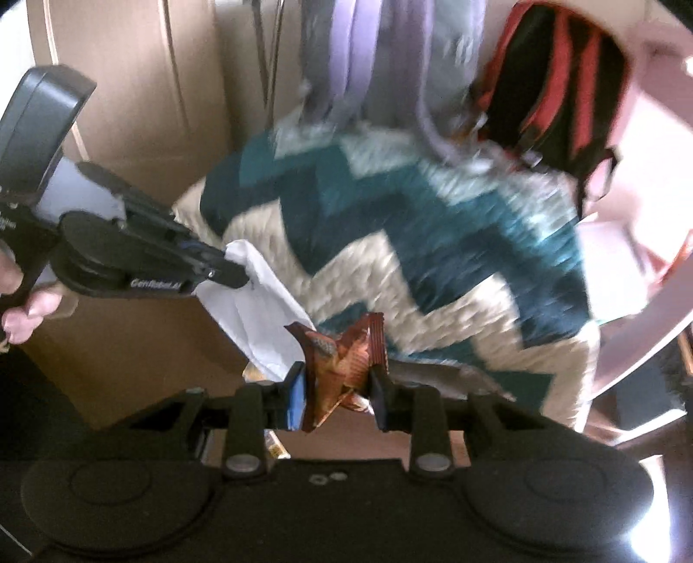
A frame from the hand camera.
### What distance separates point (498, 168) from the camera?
497 millimetres

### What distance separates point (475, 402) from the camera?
80 millimetres

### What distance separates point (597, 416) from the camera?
602 millimetres

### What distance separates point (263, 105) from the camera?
739 millimetres

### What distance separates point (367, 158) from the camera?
506 millimetres

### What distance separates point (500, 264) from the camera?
364 millimetres

